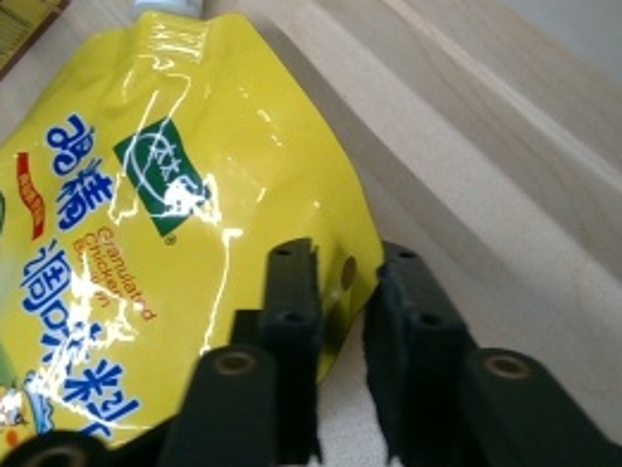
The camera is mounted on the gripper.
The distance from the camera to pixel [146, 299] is 13.6 centimetres.
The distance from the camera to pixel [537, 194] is 11.7 centimetres.
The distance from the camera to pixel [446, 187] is 12.6 centimetres.
